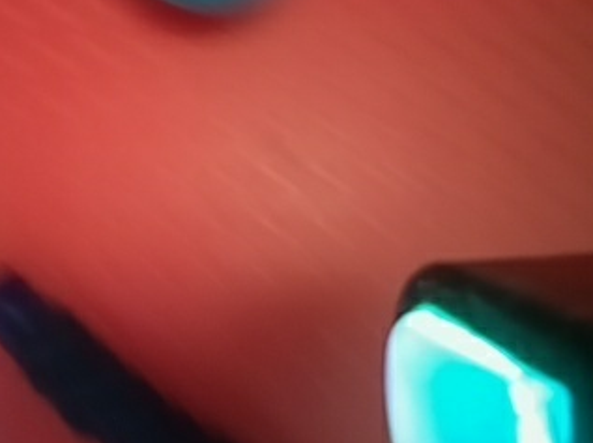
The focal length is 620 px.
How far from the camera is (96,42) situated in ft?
0.43

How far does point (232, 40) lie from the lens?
135 millimetres

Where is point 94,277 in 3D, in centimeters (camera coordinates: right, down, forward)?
(-4.3, 1.3, 13.0)

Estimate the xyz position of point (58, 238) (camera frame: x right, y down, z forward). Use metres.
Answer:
(-0.051, 0.004, 0.129)

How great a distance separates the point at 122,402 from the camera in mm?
131

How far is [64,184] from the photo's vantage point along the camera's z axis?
0.425 ft

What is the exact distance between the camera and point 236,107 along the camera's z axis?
135 millimetres

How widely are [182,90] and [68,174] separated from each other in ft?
0.10

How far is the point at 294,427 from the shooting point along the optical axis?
0.443 ft

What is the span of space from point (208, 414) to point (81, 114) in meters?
0.07

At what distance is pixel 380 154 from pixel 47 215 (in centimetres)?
7.4

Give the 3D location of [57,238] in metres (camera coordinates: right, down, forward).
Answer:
(-0.051, 0.004, 0.129)

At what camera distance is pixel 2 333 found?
0.418 feet

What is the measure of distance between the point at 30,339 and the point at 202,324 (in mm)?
37

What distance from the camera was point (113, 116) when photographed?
13.1cm

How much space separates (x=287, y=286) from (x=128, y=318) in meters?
0.03

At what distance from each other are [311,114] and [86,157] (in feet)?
0.17

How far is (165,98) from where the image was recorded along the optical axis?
133 millimetres
